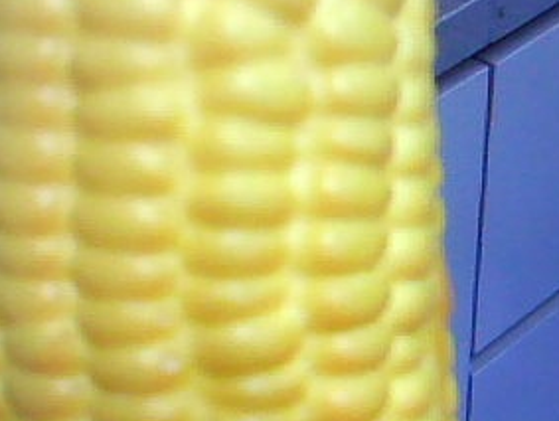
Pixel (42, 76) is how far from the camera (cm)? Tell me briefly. About 7.4 centimetres.
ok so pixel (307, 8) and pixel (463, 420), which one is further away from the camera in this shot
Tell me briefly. Pixel (463, 420) is farther.
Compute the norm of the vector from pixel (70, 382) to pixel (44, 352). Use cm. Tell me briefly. I'd say 0.3 centimetres.
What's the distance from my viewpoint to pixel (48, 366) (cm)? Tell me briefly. It's roughly 7.6 centimetres from the lens.
